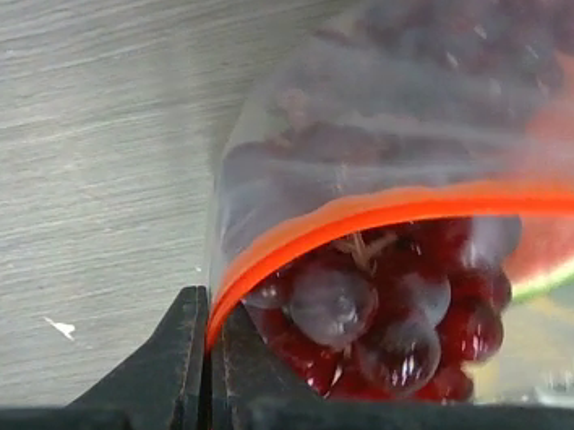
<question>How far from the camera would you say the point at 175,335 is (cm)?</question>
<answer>11.2</answer>
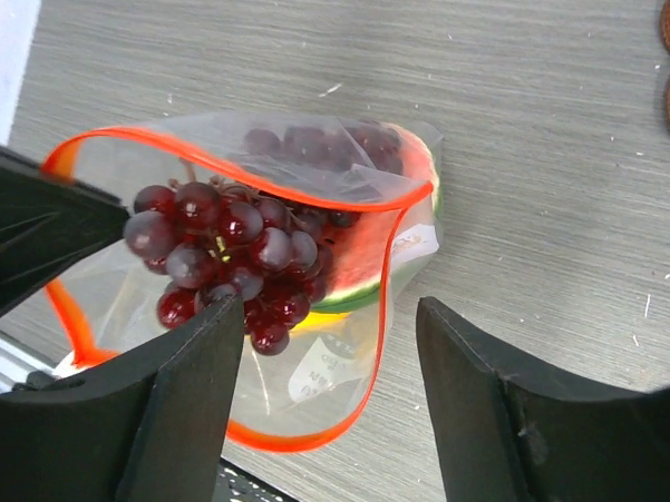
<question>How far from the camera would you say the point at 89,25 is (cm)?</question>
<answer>51.8</answer>
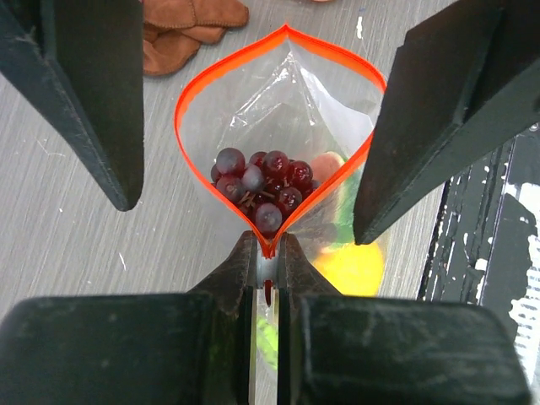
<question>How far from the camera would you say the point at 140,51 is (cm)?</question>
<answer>10.7</answer>
